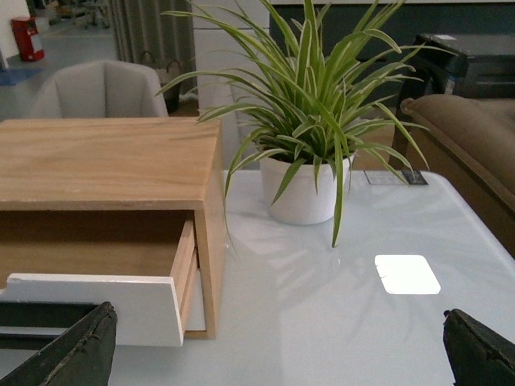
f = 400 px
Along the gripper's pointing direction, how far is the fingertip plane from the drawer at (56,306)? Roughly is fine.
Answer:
That'd be 18 cm.
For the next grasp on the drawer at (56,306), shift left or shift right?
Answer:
Going by the photo, left.
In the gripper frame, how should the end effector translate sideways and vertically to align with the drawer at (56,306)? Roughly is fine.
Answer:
Shift 17 cm to the left and 15 cm down.
